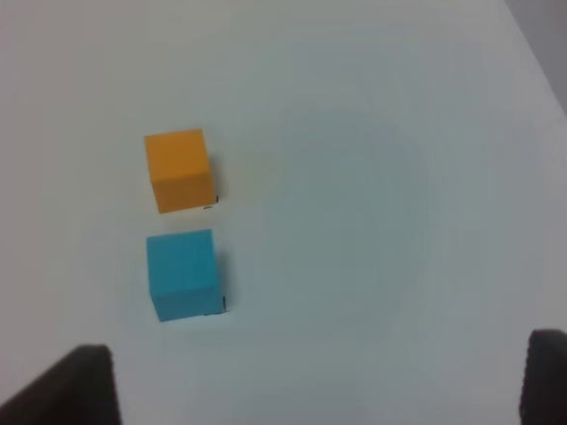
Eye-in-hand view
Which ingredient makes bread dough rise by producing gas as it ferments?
Yeast
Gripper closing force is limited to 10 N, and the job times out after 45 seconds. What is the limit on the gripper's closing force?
10 N
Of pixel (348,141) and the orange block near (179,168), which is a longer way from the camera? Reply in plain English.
Comparing how far pixel (348,141) and the orange block near (179,168) are from the camera, the farther is pixel (348,141).
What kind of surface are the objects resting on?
They are resting on a plain, pale, smooth flat surface.
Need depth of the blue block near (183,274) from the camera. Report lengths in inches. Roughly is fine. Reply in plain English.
The blue block near (183,274) sits 14 in from the camera.
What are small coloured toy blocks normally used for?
They are normally used for stacking, building and sorting.
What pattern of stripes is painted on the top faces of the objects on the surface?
No stripes; the top faces are plain.
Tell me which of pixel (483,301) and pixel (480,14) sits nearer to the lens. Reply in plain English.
Of pixel (483,301) and pixel (480,14), nearest the camera position is pixel (483,301).
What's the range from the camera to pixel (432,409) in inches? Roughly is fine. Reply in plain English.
The distance from the camera to pixel (432,409) comes out to 14 in.
